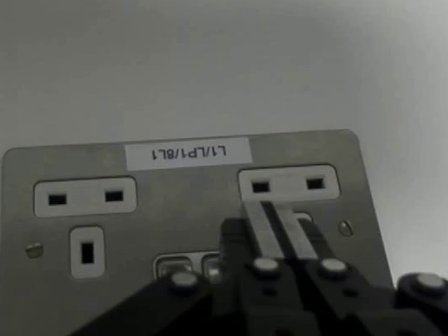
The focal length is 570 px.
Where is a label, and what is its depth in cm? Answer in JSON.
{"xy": [216, 151], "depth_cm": 23.3}
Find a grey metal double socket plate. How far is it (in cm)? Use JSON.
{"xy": [51, 302], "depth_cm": 20.8}
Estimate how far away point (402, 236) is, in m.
0.222
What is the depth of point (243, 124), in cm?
23.8
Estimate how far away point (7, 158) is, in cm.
23.0
